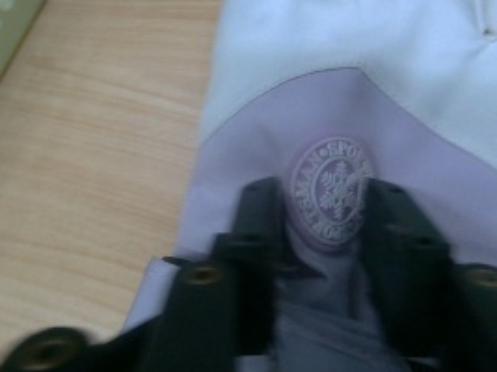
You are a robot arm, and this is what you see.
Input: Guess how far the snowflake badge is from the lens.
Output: 9.7 centimeters
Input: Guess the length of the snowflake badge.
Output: 2.7 centimeters
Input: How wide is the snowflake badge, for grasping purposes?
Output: 1.7 centimeters
